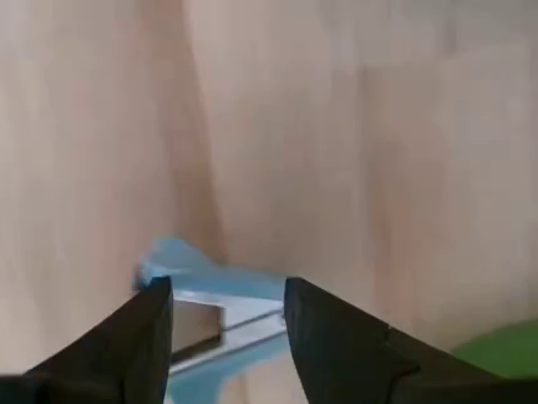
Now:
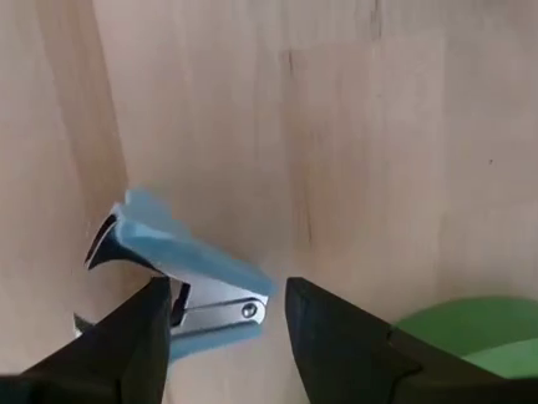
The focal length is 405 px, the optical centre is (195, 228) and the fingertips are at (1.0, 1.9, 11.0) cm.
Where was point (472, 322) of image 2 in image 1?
out of view
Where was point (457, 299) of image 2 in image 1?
out of view
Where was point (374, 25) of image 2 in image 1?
[451, 37]
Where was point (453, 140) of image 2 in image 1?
out of view
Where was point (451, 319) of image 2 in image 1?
out of view
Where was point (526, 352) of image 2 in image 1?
out of view
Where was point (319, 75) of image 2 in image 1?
[393, 91]
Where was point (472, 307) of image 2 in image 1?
out of view
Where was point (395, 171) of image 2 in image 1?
[474, 183]
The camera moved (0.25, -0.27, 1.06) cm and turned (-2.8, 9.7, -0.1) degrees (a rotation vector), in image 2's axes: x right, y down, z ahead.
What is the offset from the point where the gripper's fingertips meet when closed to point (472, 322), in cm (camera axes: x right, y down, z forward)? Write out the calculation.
Same point in image 1: out of view, so can't triangulate
Depth ≈ 12.1 cm
Right of the camera = (x − centre x) × depth ÷ focal length = (472 − 195) × 12.1 ÷ 405 = 8.3 cm
Down from the camera = (y − centre y) × depth ÷ focal length = (322 − 228) × 12.1 ÷ 405 = 2.8 cm
Offset = (right, down, depth) − fingertips = (8.3, 2.8, 12.1) − (1.0, 1.9, 11.0) = (7.3, 0.9, 1.1) cm
If I closed now, would that point be between the fingertips? no
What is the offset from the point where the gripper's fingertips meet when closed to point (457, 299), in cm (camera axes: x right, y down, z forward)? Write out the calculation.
Same point in image 1: out of view, so can't triangulate
Depth ≈ 13.3 cm
Right of the camera = (x − centre x) × depth ÷ focal length = (457 − 195) × 13.3 ÷ 405 = 8.6 cm
Down from the camera = (y − centre y) × depth ÷ focal length = (299 − 228) × 13.3 ÷ 405 = 2.3 cm
Offset = (right, down, depth) − fingertips = (8.6, 2.3, 13.3) − (1.0, 1.9, 11.0) = (7.6, 0.4, 2.3) cm
If I closed now, would that point be between the fingertips? no
